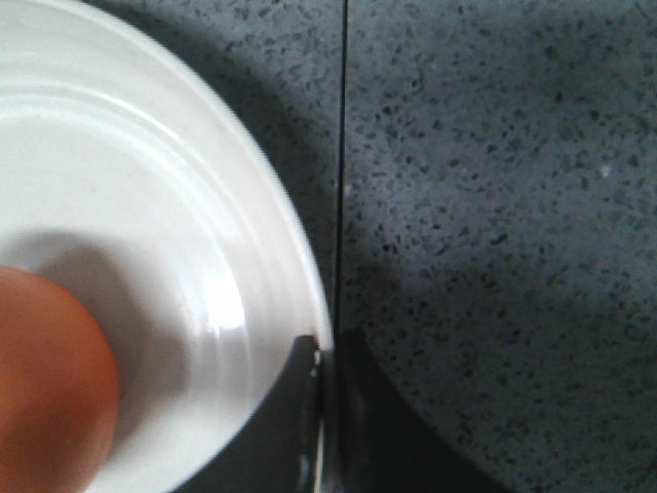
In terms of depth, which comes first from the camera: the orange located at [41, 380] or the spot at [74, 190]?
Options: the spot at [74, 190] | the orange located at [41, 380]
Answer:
the orange located at [41, 380]
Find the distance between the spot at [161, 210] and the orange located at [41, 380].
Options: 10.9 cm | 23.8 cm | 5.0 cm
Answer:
5.0 cm
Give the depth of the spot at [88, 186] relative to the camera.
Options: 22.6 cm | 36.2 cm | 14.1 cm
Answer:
14.1 cm
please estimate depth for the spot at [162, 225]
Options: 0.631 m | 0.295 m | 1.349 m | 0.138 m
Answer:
0.138 m
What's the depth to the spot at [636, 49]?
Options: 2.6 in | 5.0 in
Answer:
5.0 in
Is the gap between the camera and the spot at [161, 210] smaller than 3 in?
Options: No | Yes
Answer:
No
